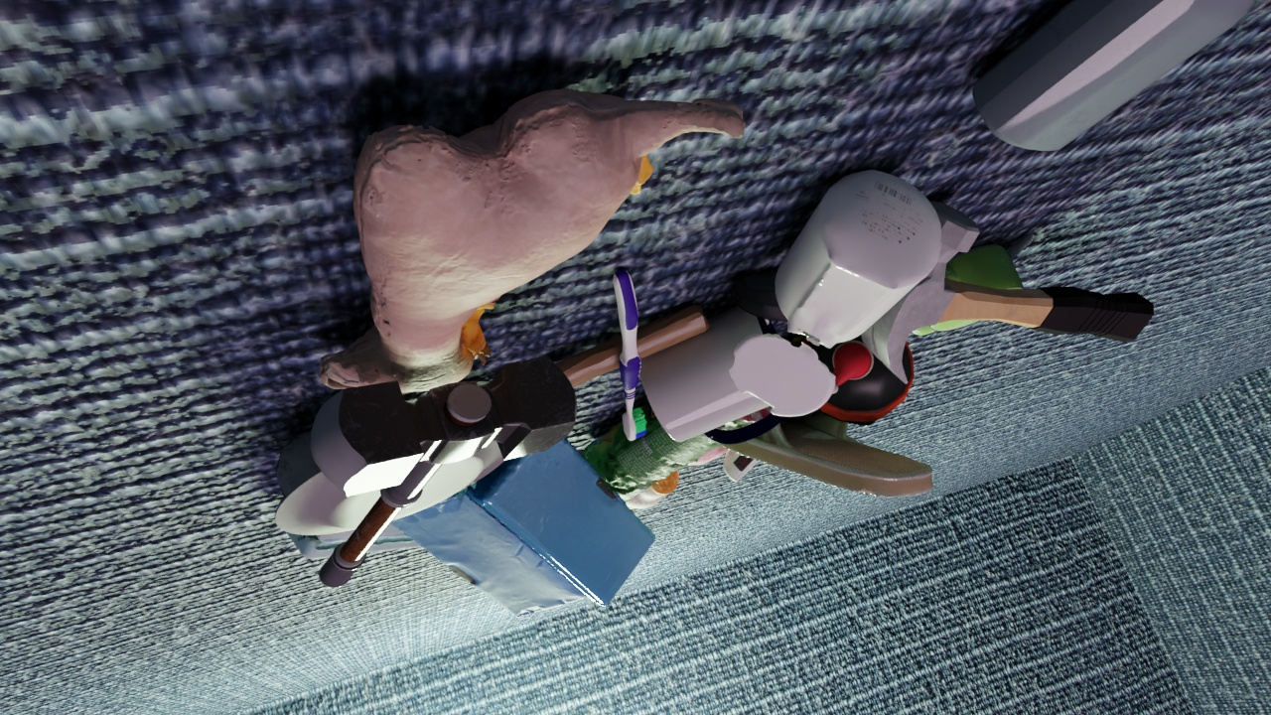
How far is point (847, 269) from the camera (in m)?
0.54
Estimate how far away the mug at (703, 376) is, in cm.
70.1
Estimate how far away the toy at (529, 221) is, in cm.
45.4
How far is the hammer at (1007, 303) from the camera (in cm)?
71.9
